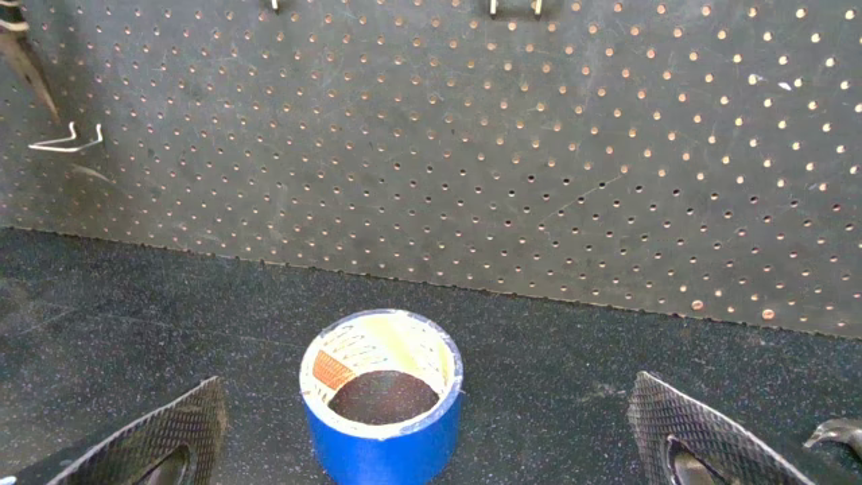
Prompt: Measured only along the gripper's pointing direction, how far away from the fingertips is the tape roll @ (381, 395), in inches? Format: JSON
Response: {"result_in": 4.3}

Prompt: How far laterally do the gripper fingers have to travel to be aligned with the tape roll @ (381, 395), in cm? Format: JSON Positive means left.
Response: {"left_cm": 3.8}

